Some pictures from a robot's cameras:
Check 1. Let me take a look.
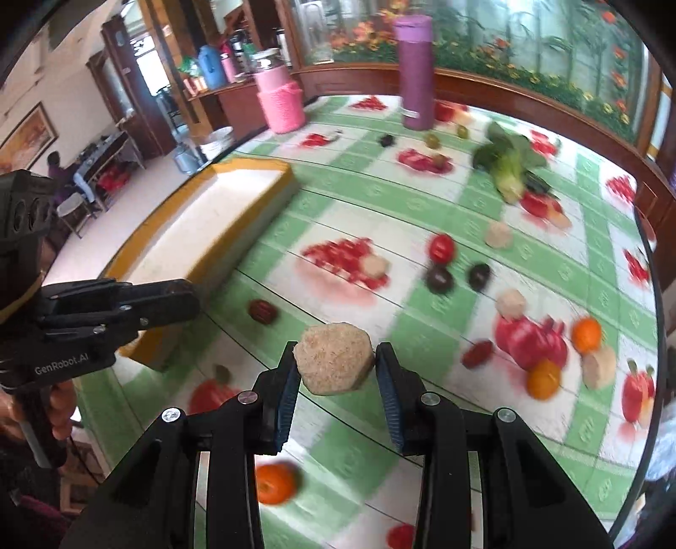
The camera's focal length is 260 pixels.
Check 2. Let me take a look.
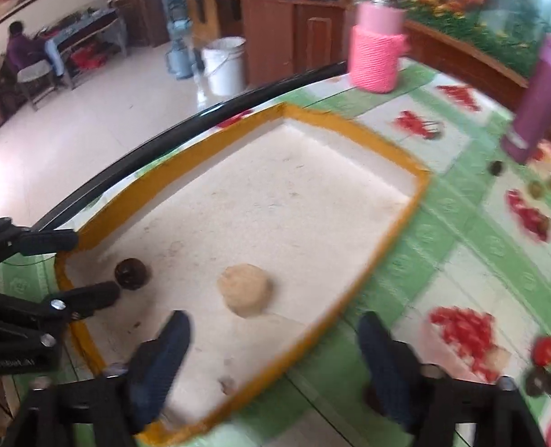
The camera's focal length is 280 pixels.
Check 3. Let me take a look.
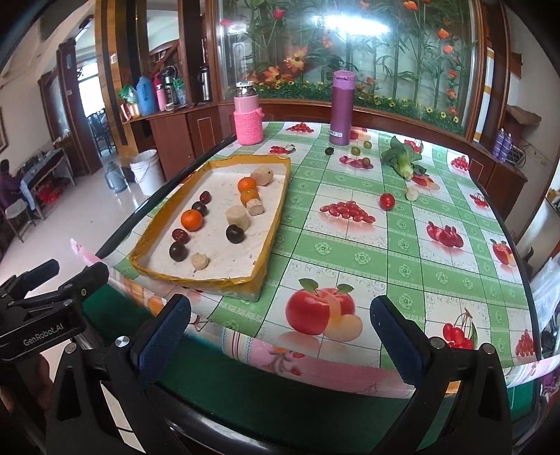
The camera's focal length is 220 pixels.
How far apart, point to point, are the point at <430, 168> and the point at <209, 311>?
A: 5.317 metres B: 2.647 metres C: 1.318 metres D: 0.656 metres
D
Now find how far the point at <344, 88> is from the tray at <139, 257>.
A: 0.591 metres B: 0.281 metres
A
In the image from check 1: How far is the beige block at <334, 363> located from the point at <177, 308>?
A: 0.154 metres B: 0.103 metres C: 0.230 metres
B
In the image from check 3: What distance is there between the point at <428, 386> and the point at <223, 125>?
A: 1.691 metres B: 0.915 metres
A
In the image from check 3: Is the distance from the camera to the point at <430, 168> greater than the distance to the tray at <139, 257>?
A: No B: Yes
B
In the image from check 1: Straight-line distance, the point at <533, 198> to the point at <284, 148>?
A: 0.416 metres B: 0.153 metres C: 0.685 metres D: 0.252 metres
A
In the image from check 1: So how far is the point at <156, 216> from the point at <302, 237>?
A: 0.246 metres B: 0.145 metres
A
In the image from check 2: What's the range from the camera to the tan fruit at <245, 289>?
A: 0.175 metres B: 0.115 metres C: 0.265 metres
A
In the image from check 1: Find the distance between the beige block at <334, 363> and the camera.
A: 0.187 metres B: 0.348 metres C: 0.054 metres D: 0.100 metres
D
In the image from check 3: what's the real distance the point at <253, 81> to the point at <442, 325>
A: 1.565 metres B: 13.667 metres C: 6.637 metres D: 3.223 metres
A
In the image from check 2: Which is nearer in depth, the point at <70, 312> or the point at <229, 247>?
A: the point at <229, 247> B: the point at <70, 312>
B
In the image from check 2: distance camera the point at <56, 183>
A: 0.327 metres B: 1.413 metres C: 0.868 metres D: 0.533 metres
B
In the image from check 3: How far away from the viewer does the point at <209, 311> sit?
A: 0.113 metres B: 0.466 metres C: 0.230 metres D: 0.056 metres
C
